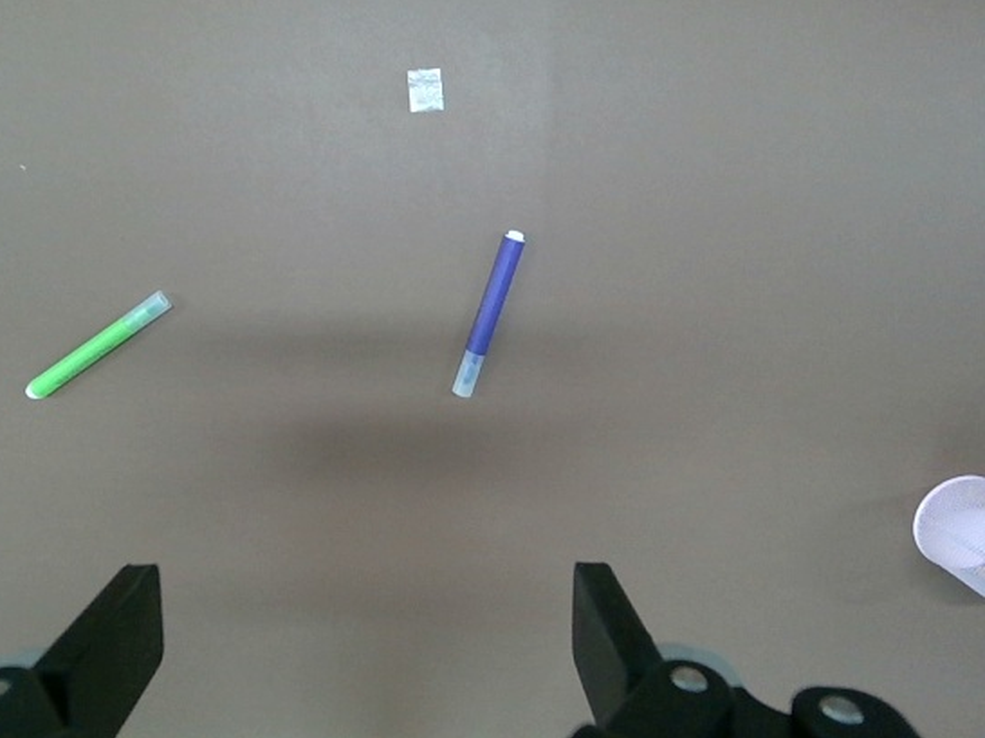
Tallying items from right to left across the image, does the purple pen at pixel 513,242 get tallied before the green pen at pixel 157,305? yes
If the camera image is displayed rotated a half-turn, which side, right or left, would the purple pen at pixel 513,242 be on relative to the green pen at pixel 157,305? left
